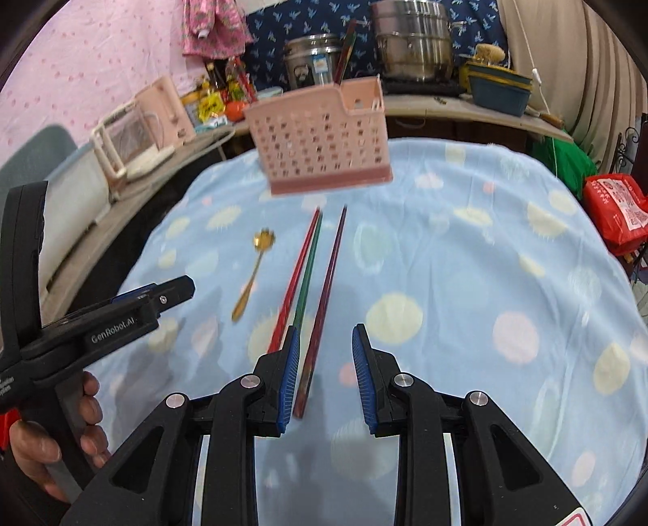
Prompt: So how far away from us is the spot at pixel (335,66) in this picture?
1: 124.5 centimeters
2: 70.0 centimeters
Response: 2

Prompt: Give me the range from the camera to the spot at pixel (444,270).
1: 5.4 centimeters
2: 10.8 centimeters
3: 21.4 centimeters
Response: 3

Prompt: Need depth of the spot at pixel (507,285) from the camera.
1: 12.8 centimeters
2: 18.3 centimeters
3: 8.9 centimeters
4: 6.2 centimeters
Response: 2

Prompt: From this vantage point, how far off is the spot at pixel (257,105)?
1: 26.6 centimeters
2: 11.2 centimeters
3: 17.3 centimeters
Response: 1

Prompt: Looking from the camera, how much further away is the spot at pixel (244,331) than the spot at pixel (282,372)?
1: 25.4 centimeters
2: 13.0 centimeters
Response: 2

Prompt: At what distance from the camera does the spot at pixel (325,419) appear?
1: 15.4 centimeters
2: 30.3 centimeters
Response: 1

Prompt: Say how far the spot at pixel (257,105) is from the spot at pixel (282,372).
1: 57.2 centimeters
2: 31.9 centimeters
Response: 2

